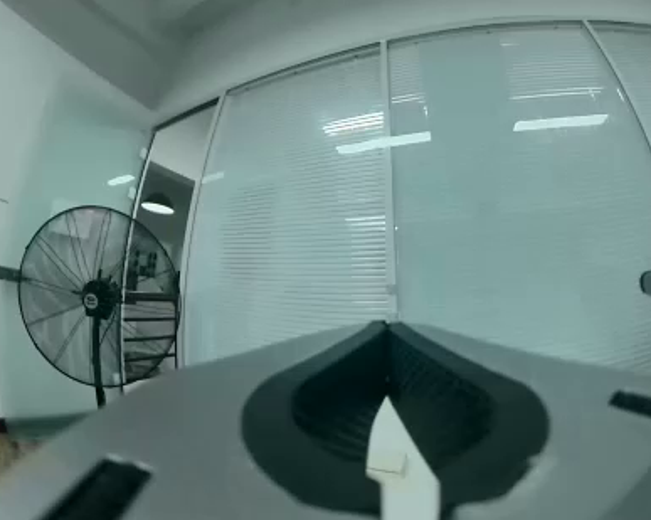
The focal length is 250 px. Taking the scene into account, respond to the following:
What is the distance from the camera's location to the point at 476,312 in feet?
2.419

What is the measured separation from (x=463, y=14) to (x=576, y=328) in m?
1.511

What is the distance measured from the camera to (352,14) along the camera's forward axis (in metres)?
1.059

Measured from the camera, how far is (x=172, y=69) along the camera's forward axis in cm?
189.8

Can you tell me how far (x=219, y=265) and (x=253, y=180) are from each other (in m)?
0.441

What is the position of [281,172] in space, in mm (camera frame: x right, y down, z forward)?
(-217, -401, 1165)

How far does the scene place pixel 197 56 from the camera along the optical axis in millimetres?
1754

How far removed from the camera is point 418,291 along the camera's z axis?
2.734 ft

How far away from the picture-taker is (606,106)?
0.488 metres

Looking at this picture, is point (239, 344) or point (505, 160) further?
point (239, 344)

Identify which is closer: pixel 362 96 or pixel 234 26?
pixel 362 96

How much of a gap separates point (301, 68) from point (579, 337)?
1782 millimetres

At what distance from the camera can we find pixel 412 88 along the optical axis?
2.922 feet

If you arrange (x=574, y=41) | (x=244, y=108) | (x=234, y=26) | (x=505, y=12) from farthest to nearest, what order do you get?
1. (x=234, y=26)
2. (x=244, y=108)
3. (x=505, y=12)
4. (x=574, y=41)

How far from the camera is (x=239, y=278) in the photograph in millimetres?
1207

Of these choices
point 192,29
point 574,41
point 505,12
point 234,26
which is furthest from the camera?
point 192,29

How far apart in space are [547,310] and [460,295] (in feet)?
0.970

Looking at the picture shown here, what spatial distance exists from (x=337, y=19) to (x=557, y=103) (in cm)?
133.2

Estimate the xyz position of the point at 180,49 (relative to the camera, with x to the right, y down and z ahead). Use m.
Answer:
(-1.572, -1.906, 1.904)

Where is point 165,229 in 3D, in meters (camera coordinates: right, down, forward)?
(-2.177, -0.317, 3.353)

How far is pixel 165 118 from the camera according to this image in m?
1.751

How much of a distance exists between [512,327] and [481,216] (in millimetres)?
387

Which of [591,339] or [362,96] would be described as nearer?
[591,339]
